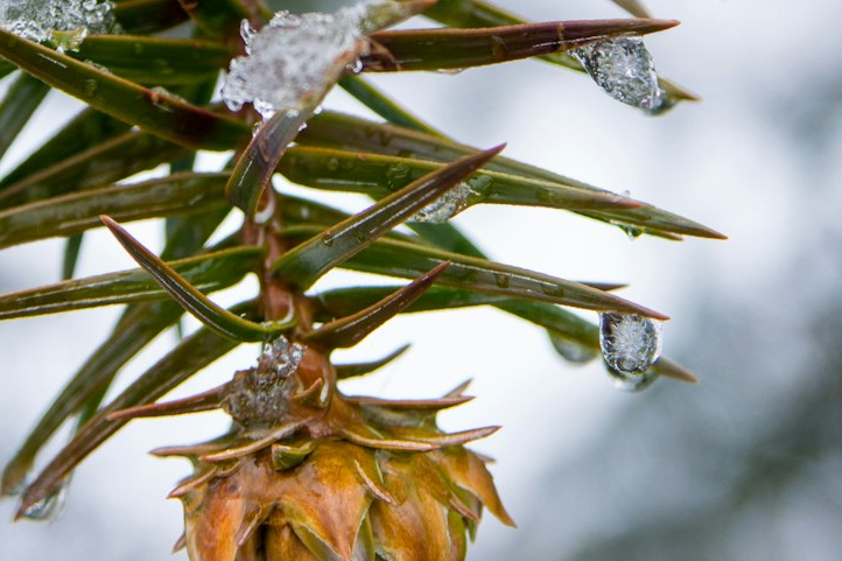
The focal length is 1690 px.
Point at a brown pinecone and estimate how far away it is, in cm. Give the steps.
Position in the image: (331, 507)
Opposite edges: (184, 507), (503, 507)
Size in pixels = 503 − 184 = 319 px
Real size ≈ 2.6 cm
Depth = focal length × real size ÷ size in pixels = 1690 × 2.6 ÷ 319 = 13.8 cm
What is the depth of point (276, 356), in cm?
14.3
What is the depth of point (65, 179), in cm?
16.4
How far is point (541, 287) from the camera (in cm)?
14.1
